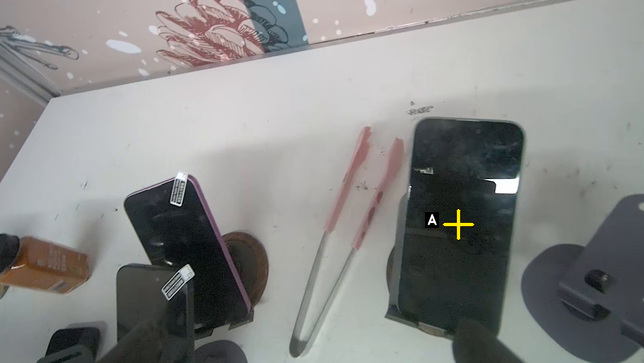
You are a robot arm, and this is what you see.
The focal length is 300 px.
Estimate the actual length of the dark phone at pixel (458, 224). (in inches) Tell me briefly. Estimated 6.0 inches.
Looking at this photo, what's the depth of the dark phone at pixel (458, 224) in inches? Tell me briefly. Roughly 8.5 inches.
